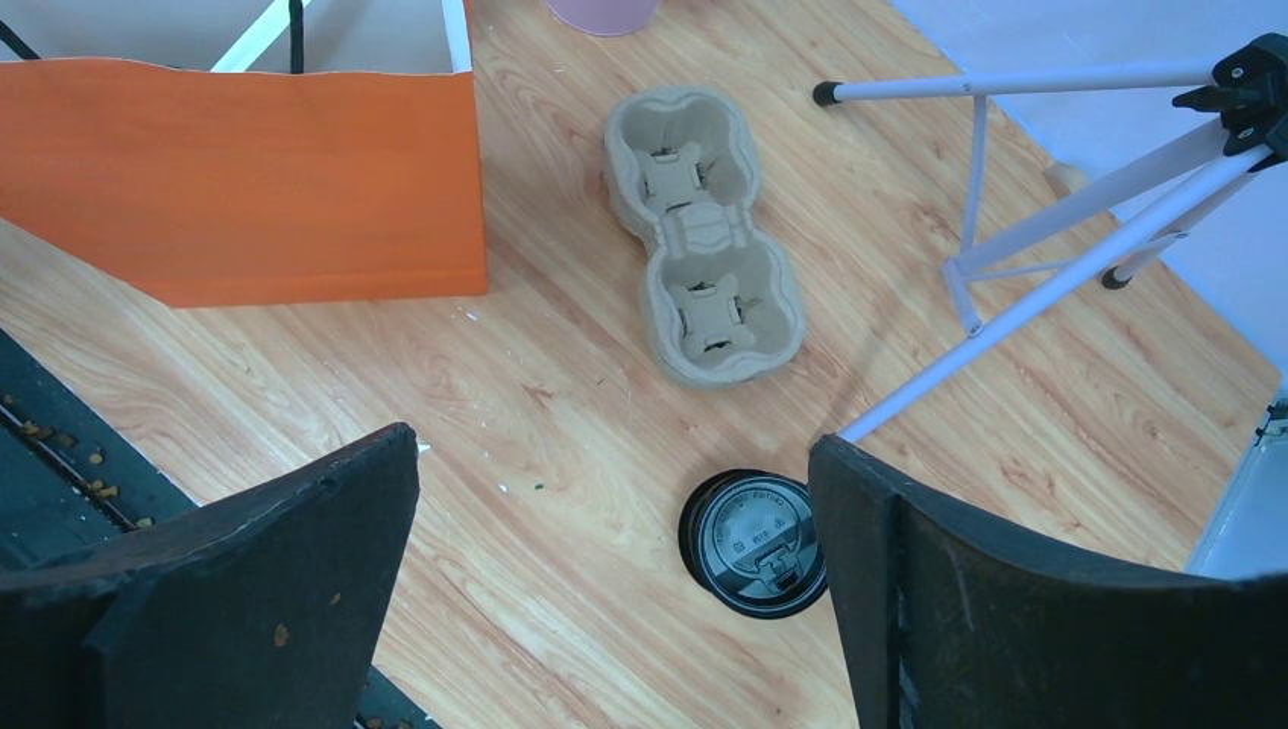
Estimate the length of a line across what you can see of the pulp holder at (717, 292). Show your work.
True size ≈ 21.5 cm
Opposite edges: (659, 89), (743, 380)
Apparent size = √((743 - 659)² + (380 - 89)²) = 303 px
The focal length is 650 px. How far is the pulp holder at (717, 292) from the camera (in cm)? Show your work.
Distance = focal length × true size / apparent size = 650 × 21.5 / 303 = 46.1 cm
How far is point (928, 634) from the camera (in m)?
0.085
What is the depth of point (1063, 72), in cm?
38.4
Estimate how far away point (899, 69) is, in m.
0.605
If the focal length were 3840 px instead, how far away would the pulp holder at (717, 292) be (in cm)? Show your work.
Distance = focal length × true size / apparent size = 3840 × 21.5 / 303 = 272.5 cm
